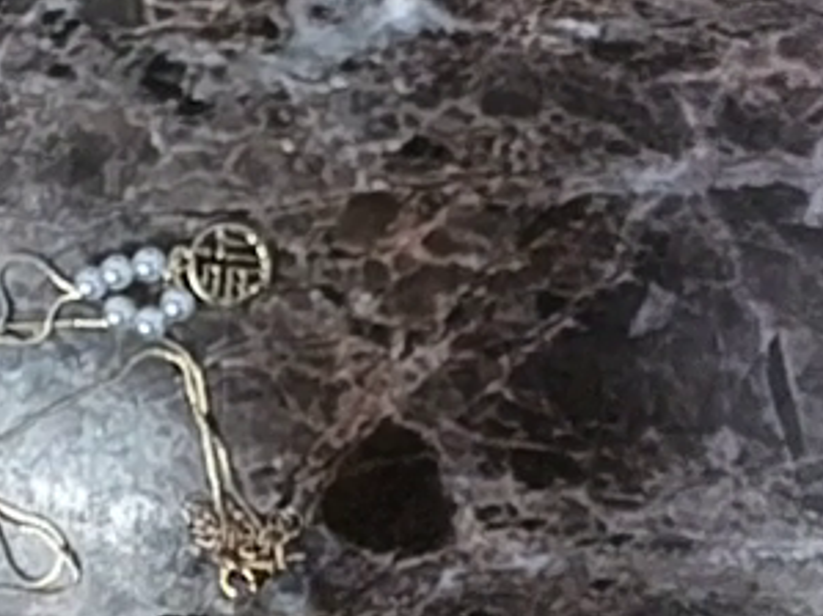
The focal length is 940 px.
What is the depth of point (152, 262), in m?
0.10
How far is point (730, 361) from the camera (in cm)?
10.2
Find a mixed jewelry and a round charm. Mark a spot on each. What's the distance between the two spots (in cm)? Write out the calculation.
Mixed jewelry: at (133, 298), depth ≈ 10.5 cm
Round charm: at (224, 265), depth ≈ 10.4 cm
Difference across the image ≈ 1.1 cm
Depth difference = 10.5 - 10.4 = 0.1 cm
Total distance = √(difference across the image² + depth difference²) = √(1.1² + 0.1²) = 1.1 cm
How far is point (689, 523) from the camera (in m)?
0.10
